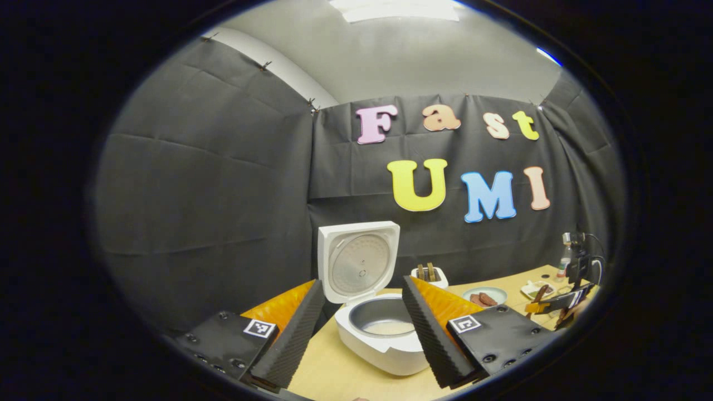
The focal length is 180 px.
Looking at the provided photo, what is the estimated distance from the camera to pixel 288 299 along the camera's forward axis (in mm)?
103

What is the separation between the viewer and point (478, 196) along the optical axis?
85.8 cm

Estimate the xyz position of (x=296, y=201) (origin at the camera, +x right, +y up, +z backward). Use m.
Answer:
(-0.390, 0.009, -1.069)

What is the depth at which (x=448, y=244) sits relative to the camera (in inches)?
34.59

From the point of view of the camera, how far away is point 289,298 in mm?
105

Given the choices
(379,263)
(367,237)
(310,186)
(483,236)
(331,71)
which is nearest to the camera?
(367,237)

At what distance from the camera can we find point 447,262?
2.826ft

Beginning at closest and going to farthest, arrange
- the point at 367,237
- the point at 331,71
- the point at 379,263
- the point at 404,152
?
the point at 367,237
the point at 379,263
the point at 404,152
the point at 331,71

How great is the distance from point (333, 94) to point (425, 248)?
3086mm

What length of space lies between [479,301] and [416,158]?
0.939 metres

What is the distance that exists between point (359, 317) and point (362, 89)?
323.9 centimetres

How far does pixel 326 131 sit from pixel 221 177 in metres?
0.914

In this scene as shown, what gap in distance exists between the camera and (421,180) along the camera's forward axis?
0.987 meters

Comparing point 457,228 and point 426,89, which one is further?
point 426,89

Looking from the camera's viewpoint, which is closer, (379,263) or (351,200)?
(379,263)

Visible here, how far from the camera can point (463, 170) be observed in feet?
2.978

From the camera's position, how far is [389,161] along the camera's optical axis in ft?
3.520

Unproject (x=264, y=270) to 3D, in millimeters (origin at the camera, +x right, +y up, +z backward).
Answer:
(-480, -390, -758)

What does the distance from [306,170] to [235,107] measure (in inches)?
27.45

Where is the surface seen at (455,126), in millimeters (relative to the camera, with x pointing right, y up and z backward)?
(656, 587, -958)

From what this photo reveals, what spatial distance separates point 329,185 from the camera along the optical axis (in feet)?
3.815

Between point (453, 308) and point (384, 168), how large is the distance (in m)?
1.048

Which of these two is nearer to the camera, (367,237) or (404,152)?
(367,237)
